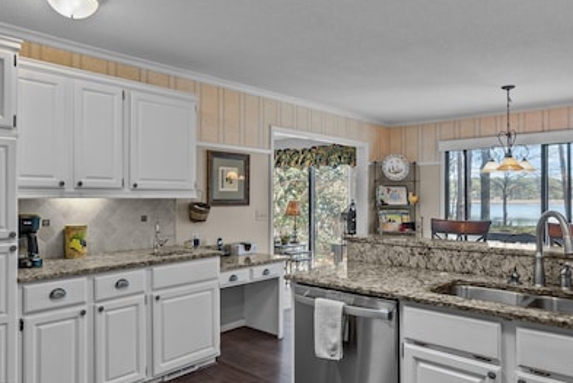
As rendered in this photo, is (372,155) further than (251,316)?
Yes

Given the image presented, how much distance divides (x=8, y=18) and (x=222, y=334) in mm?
3058

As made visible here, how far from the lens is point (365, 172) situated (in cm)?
635

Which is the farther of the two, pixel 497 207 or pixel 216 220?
pixel 497 207

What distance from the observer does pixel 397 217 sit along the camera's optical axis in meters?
6.32

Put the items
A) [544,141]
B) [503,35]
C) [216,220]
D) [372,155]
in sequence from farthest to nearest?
1. [372,155]
2. [544,141]
3. [216,220]
4. [503,35]

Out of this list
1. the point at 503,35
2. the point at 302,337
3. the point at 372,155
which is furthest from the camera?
the point at 372,155

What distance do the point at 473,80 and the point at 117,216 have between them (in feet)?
11.5

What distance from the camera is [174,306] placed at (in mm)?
3125

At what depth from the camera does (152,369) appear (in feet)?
9.87

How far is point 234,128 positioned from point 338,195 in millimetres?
3470

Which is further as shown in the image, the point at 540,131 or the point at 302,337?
the point at 540,131

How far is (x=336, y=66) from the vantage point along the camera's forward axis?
12.6 ft

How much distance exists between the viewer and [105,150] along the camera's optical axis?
311 centimetres

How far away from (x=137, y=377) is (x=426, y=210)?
4.68 m

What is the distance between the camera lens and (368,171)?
250 inches

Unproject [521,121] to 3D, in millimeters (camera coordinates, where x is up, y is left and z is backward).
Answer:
(905, -3048, -5618)

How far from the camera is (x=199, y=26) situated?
295 centimetres

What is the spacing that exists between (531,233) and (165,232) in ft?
15.1

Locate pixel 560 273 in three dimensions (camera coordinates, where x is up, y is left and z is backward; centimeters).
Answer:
(-39, -132, -207)

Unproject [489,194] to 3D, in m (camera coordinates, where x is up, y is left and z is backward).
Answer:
(-0.04, -2.81, -6.00)

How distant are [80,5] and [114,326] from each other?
75.6 inches

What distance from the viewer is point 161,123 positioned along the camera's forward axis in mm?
3425
